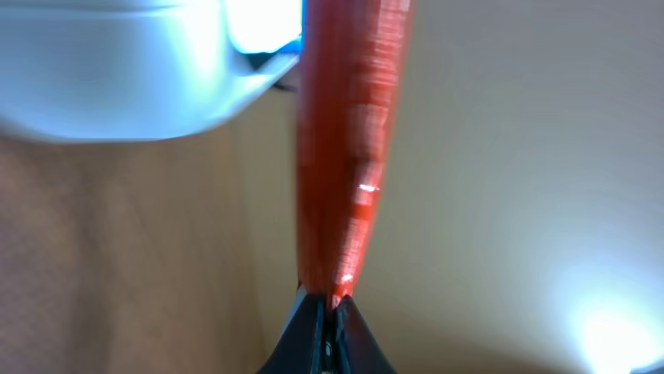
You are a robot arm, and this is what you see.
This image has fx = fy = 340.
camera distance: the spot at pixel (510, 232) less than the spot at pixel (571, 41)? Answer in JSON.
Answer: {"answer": false}
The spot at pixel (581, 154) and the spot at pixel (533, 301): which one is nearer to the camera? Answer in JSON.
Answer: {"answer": "spot at pixel (581, 154)"}
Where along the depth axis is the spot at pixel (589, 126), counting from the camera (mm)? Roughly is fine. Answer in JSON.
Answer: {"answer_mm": 257}
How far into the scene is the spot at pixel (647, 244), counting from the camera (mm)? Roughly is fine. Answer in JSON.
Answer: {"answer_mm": 338}
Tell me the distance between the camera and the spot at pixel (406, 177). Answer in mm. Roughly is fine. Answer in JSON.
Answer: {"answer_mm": 317}
